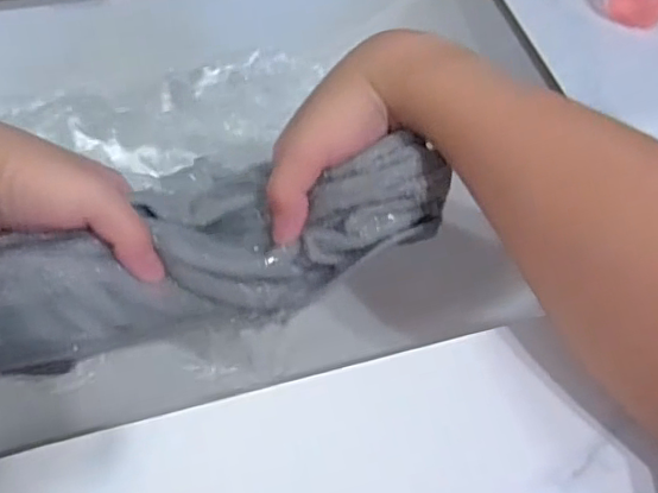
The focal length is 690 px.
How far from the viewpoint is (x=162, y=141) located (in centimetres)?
51.1

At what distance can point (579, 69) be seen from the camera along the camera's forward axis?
0.444 meters

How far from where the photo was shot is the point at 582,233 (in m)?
0.289

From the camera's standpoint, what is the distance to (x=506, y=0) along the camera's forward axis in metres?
0.464

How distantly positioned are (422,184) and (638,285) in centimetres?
12.3

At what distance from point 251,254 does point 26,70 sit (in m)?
0.259

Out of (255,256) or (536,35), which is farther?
(536,35)

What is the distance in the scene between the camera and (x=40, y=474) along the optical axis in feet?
0.928

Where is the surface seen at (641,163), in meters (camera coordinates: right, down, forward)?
(0.126, -0.034, 0.281)

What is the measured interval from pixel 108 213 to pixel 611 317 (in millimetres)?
239

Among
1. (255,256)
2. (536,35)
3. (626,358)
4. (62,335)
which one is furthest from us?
(536,35)

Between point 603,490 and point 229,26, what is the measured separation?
41.4cm

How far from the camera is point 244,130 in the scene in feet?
1.714

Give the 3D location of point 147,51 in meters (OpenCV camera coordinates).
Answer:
(-0.142, -0.152, 0.529)

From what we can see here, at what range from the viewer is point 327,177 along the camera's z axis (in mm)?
369

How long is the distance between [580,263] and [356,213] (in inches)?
4.59

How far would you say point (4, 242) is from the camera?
0.345 m

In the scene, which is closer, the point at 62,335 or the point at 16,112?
the point at 62,335

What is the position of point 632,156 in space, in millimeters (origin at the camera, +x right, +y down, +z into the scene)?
(123, -37, 283)

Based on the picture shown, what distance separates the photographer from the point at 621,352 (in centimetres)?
28.9

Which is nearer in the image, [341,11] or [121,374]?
[121,374]

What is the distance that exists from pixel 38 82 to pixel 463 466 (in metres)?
0.413

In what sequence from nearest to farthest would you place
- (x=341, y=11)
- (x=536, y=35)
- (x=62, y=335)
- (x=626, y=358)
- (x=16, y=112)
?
(x=626, y=358) < (x=62, y=335) < (x=536, y=35) < (x=16, y=112) < (x=341, y=11)
